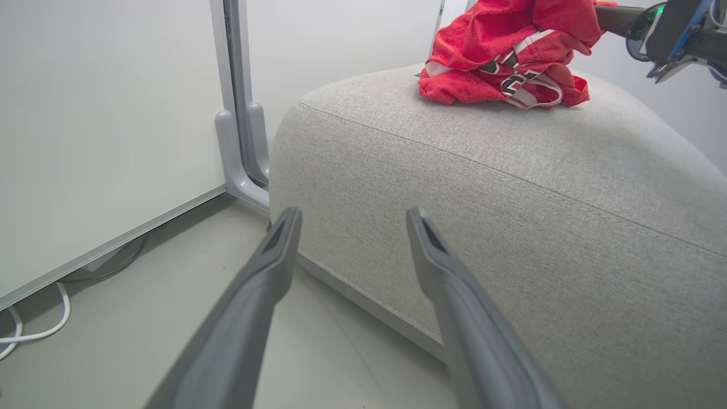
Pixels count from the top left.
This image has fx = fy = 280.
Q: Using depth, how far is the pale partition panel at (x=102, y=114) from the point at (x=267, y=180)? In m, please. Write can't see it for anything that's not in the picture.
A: approximately 0.341 m
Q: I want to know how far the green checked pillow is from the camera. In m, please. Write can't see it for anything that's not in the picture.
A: can't see it
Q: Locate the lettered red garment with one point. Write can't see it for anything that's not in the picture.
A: (x=511, y=84)
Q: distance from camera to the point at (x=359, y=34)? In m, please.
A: approximately 0.824 m
